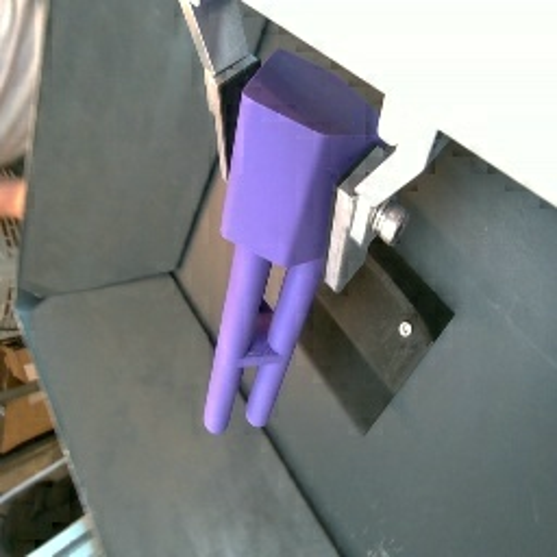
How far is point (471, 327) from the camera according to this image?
275 millimetres

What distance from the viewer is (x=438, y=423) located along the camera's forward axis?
0.976 feet

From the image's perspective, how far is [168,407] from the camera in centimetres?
43.3

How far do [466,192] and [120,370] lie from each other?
0.431 m

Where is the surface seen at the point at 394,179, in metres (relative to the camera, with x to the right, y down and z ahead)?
(0.036, -0.022, 0.099)

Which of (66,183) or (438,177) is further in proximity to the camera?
(66,183)

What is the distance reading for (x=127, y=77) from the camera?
38.5 cm

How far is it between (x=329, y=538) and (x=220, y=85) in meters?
0.369

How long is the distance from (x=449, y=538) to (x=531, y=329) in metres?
0.158

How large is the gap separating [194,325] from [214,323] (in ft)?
0.099

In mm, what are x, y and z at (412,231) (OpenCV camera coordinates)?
(123, -31, 296)

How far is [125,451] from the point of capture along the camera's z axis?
42.0cm

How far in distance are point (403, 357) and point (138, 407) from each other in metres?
0.328

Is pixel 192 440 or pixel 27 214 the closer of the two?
pixel 192 440

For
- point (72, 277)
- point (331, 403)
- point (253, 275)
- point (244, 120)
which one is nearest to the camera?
point (244, 120)

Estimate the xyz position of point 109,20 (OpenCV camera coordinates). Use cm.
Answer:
(-17.4, -20.8, 36.1)

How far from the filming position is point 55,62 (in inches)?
14.91

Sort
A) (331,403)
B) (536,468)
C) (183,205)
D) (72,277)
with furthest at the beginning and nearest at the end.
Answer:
(72,277) → (183,205) → (331,403) → (536,468)

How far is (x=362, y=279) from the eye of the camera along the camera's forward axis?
12.58 inches

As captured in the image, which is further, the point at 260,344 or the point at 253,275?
the point at 260,344

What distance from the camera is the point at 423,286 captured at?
0.285 metres

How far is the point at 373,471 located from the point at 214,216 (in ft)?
0.953

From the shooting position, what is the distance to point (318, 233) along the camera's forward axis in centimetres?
12.4
